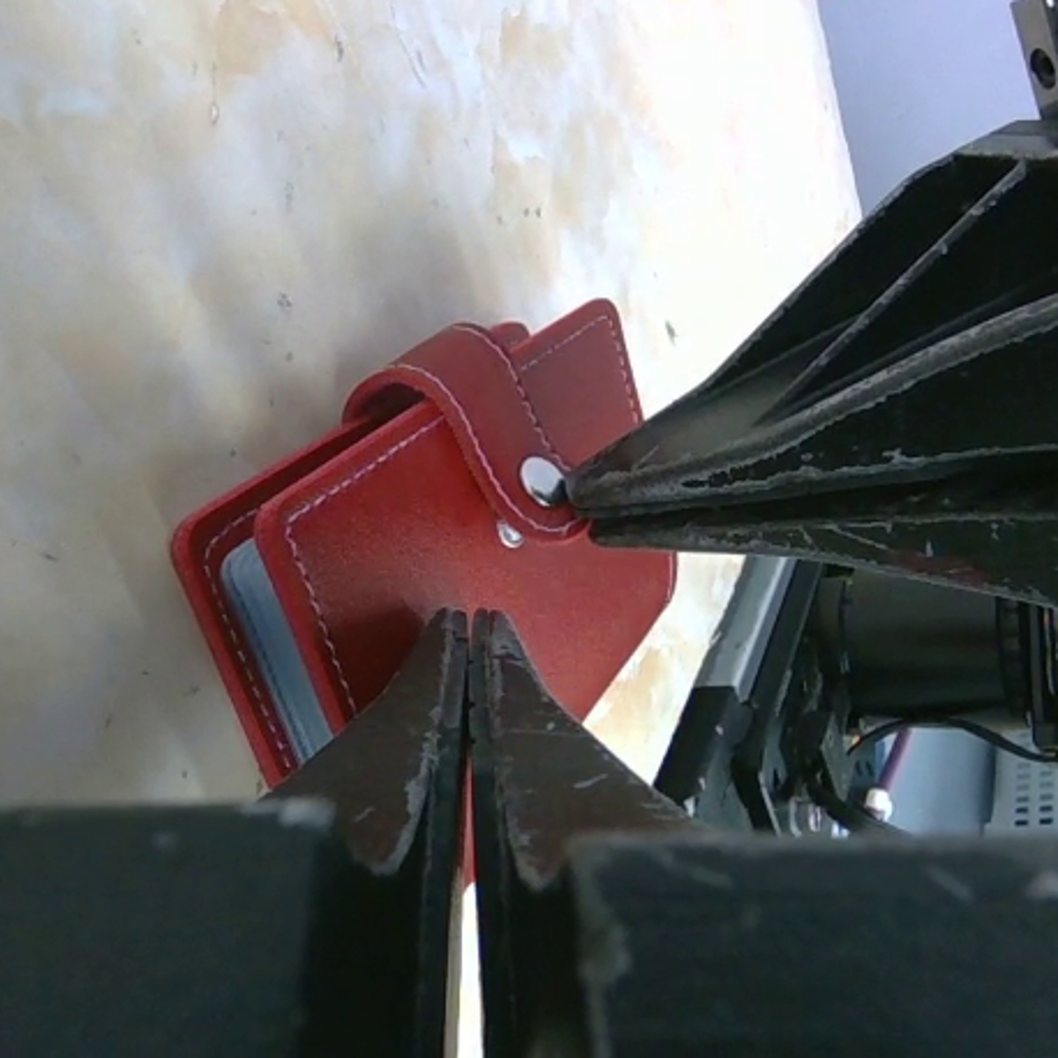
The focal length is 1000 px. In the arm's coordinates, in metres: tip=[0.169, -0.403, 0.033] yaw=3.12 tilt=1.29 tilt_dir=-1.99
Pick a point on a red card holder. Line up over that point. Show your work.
Red card holder: pixel (398, 527)
Where the gripper would land: (466, 633)
Offset right in the image ~ -0.013 m
Offset up in the image ~ 0.015 m
Image right, in the arm's axes = (cos(yaw), sin(yaw)) = (cos(3.12), sin(3.12)) = (-1.000, 0.022)
Image up, in the arm's axes = (-sin(yaw), cos(yaw)) = (-0.022, -1.000)
Move = offset right * image right + offset up * image up = -0.013 * (-1.000, 0.022) + 0.015 * (-0.022, -1.000) = (0.013, -0.015) m
New position = tip + move = (0.169, -0.403) + (0.013, -0.015) = (0.182, -0.418) m
Distance to move = sqrt(0.013**2 + (-0.015)**2) = 0.01985 m
Lined up to begin with (within 0.02 m)? 0.01985 < 0.02, so yes
